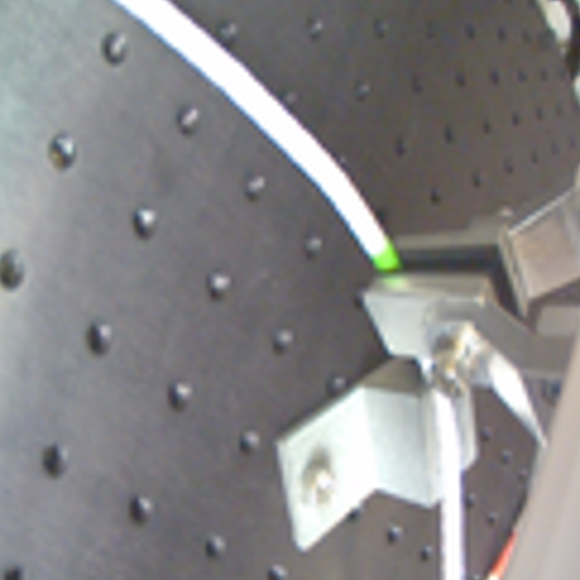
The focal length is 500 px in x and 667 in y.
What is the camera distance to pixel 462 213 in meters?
0.215

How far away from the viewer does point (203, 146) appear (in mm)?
136

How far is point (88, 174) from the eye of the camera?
116mm

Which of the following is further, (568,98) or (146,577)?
(568,98)

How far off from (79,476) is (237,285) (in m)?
0.059

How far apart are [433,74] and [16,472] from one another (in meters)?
0.192

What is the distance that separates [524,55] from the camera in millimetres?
267

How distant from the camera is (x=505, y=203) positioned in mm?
242

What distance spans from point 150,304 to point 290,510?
0.067 m

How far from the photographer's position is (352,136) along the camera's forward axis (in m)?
0.173

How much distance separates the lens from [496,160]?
0.777 ft

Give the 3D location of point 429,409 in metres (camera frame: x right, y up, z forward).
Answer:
(0.044, -0.028, 0.152)

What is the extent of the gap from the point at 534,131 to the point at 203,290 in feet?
0.740

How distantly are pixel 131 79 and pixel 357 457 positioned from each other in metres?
0.115

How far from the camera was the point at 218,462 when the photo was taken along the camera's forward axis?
0.138m

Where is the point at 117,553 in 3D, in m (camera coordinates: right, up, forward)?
(-0.044, -0.051, 0.118)

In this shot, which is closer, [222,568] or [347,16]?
[222,568]

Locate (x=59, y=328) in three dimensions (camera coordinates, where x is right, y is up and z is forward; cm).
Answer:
(-5.5, -0.7, 11.1)

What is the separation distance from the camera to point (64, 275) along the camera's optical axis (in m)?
0.112

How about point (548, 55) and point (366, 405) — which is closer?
point (366, 405)

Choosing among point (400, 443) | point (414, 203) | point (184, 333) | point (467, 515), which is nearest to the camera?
point (184, 333)

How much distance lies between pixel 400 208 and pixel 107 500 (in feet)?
0.424

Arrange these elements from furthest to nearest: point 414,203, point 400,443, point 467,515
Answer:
1. point 467,515
2. point 414,203
3. point 400,443
